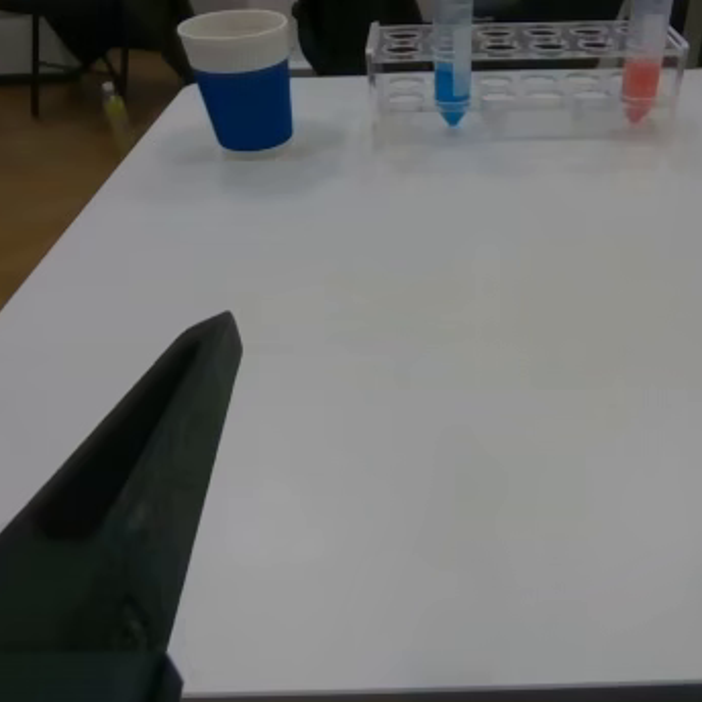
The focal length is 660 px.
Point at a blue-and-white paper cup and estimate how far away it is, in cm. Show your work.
Position in the image: (235, 39)
Endpoints: (196, 82), (288, 79)
Span in the image = sqrt((288 - 196)^2 + (82 - 79)^2) = 92 px
True span: about 6.4 cm
Distance from the camera = focal length * true span / span in the image = 660 * 6.4 / 92 = 45.9 cm
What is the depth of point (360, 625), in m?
0.230
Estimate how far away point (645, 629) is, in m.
0.228
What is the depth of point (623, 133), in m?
0.531
